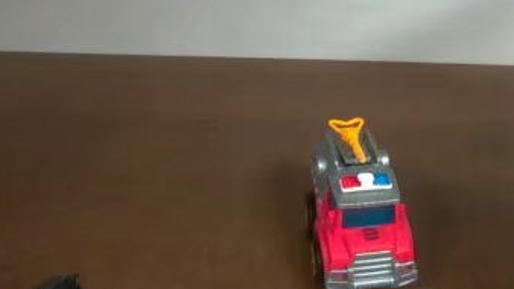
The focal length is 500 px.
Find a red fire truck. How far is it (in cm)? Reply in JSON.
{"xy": [358, 227], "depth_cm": 29.7}
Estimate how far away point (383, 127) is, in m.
0.48
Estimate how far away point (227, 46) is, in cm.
62.6
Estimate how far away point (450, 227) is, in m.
0.36
